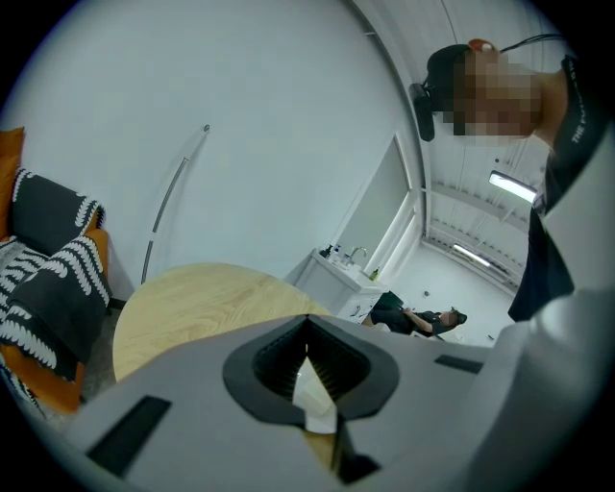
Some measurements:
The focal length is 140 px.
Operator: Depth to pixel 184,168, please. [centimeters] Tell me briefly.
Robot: The camera sees pixel 184,168 at a depth of 45.7 cm.
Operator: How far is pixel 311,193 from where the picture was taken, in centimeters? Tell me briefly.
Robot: Relative to the camera, pixel 311,193 sits at a depth of 91.0 cm.
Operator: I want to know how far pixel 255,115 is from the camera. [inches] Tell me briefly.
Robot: Pixel 255,115 is at a depth of 20.4 in.
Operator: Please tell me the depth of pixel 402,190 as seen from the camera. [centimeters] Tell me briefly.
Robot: The distance between the lens and pixel 402,190 is 196.2 cm.
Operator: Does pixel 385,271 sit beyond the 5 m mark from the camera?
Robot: No.
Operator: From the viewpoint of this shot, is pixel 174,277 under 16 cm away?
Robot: No.
